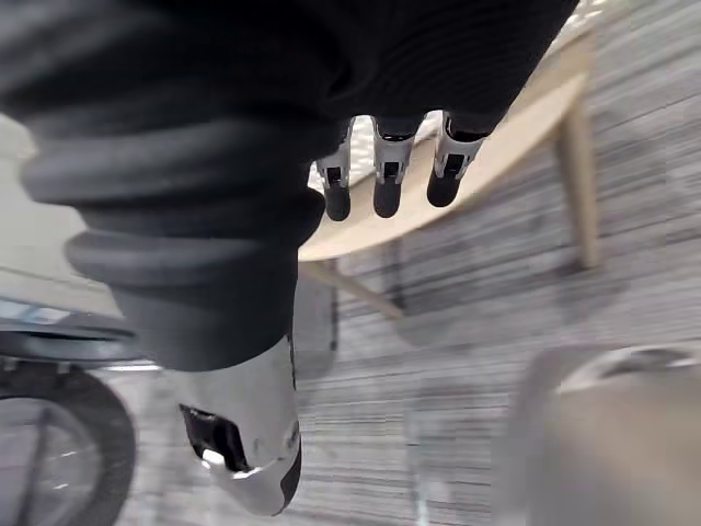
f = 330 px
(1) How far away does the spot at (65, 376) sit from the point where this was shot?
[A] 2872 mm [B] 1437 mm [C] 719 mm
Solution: [C]
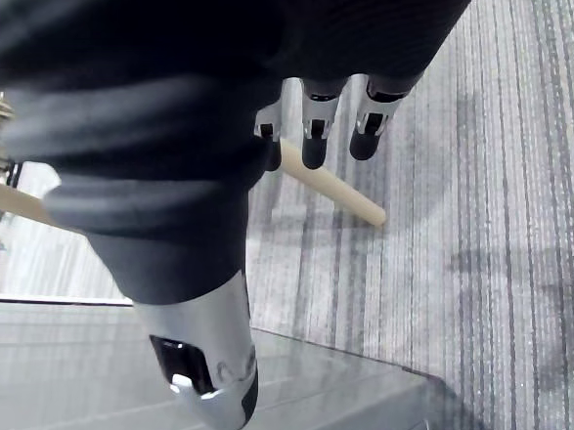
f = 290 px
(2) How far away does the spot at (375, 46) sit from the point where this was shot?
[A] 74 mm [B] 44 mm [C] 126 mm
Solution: [A]
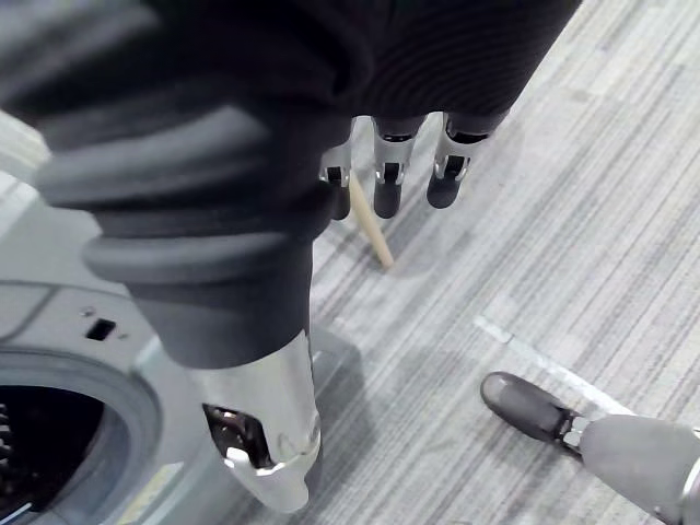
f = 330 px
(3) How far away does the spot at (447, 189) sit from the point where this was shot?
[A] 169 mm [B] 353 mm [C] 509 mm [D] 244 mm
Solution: [A]
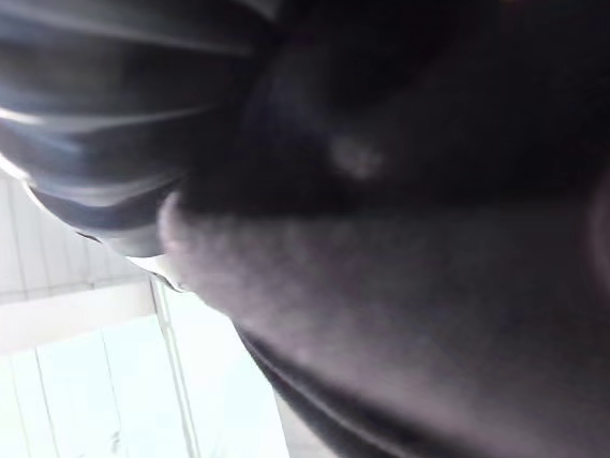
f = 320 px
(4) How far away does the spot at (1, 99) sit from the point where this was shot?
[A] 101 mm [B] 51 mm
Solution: [B]
